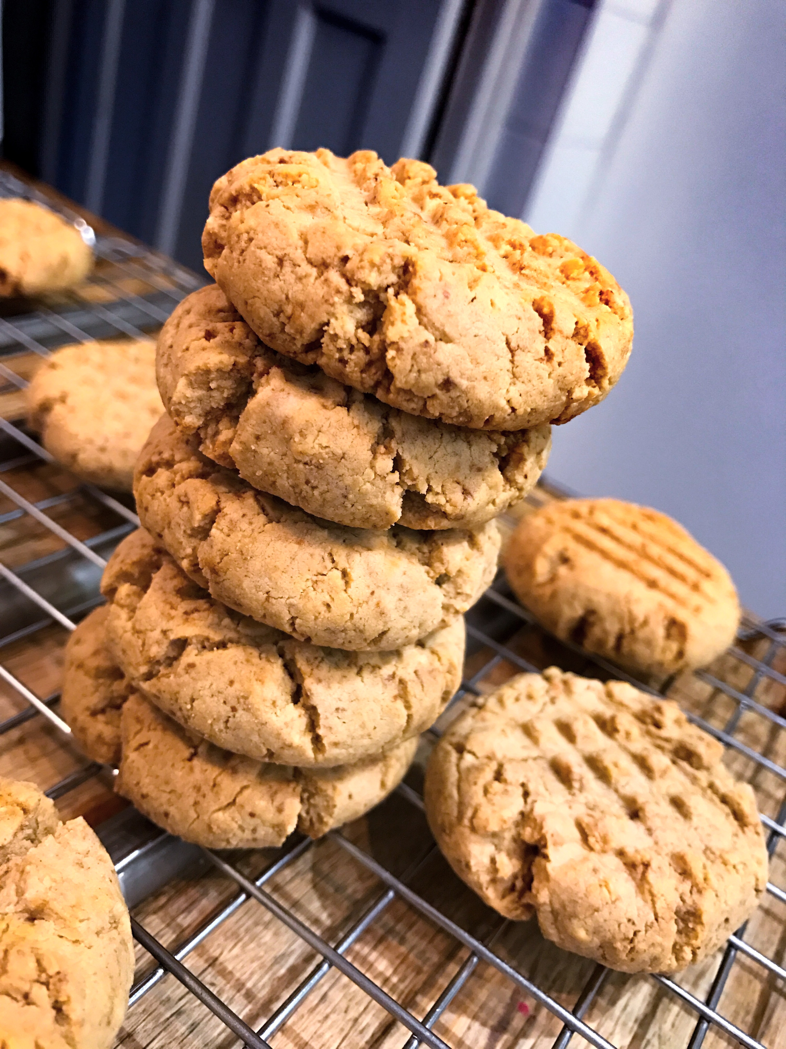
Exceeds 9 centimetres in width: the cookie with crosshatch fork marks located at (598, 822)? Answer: No
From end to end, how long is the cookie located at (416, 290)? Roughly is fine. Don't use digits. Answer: Six centimetres
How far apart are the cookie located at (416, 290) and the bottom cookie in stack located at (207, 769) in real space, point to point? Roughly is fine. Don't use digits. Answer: Eight centimetres
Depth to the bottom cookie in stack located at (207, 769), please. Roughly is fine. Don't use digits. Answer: Eighteen centimetres
